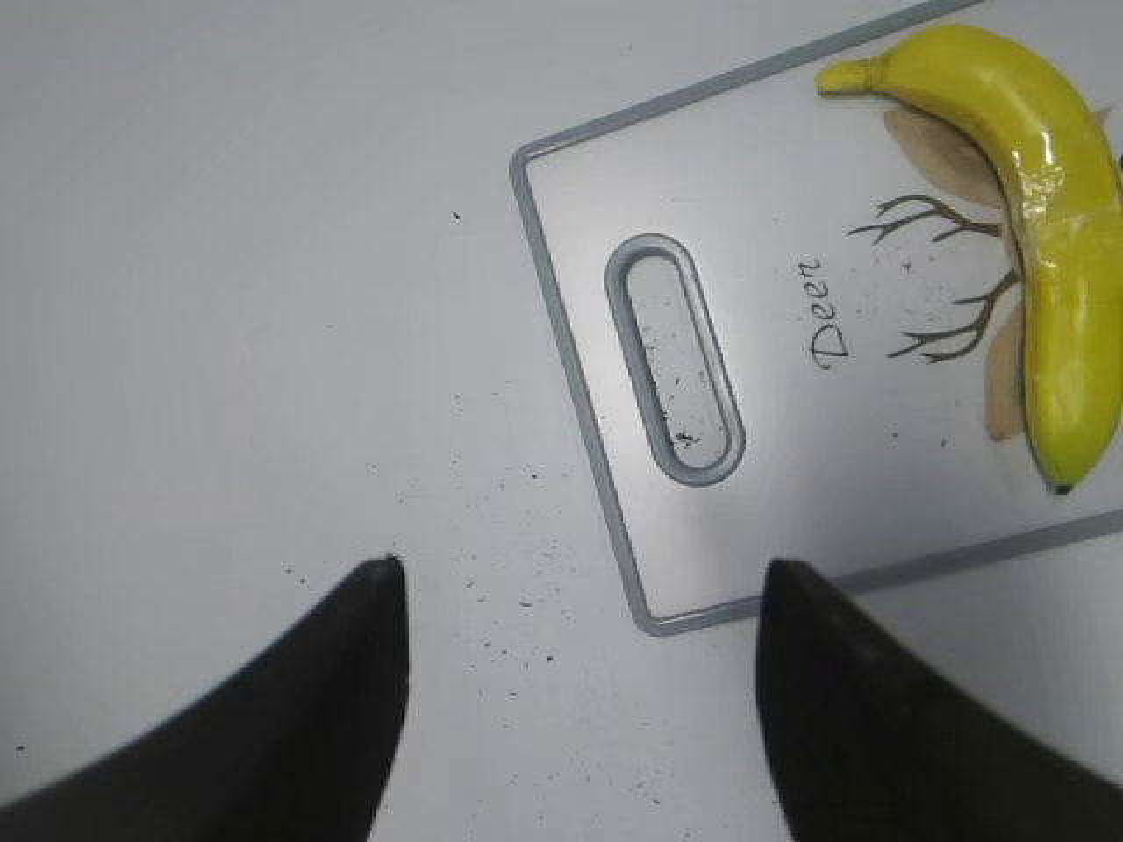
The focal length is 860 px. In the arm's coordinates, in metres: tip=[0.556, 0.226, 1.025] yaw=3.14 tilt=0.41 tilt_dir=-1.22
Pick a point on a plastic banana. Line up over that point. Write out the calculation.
Plastic banana: at (965, 74)
Where the gripper would land: (659, 486)
Error right in the image ≈ 0.113 m
Error up in the image ≈ 0.159 m
Image right, in the arm's axes = (cos(yaw), sin(yaw)) = (cos(3.14), sin(3.14)) = (-1.000, 0.002)
Image up, in the arm's axes = (-sin(yaw), cos(yaw)) = (-0.002, -1.000)
Move = error right * image right + error up * image up = 0.113 * (-1.000, 0.002) + 0.159 * (-0.002, -1.000) = (-0.113, -0.159) m
Target = tip + move = (0.556, 0.226) + (-0.113, -0.159) = (0.443, 0.067) m
Length of the move = sqrt((-0.113)^2 + (-0.159)^2) = 0.195 m
Lined up before the move (within 0.02 m)? 0.195 >= 0.02, so no
